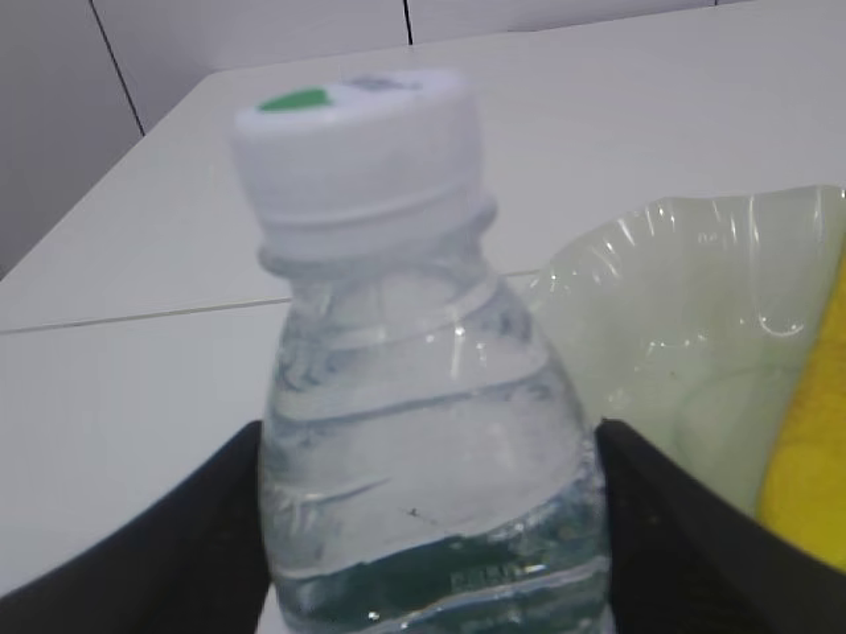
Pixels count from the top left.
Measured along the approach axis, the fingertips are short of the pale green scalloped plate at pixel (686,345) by 0.165m.
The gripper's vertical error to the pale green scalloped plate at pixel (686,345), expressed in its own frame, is 0.053m down.
